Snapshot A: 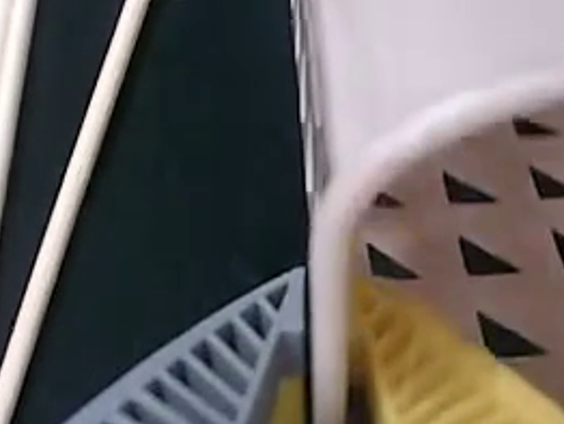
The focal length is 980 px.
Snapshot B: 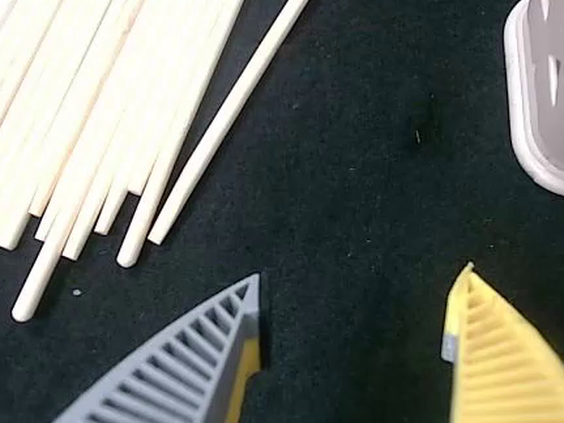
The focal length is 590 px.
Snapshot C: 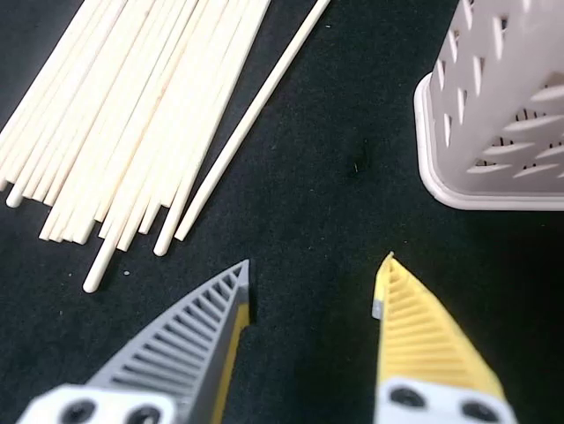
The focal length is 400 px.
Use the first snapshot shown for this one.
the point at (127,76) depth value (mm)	243
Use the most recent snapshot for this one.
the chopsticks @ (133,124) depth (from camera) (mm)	202
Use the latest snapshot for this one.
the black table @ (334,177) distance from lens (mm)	183
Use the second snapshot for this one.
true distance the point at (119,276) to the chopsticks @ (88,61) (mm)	76
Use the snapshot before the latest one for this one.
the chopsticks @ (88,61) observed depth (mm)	203
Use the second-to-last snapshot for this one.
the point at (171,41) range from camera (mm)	202
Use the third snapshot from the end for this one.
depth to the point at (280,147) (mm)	236
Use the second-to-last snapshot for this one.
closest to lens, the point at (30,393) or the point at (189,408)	point at (189,408)
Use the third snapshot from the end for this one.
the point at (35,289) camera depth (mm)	236
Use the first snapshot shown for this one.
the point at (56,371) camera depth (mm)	235
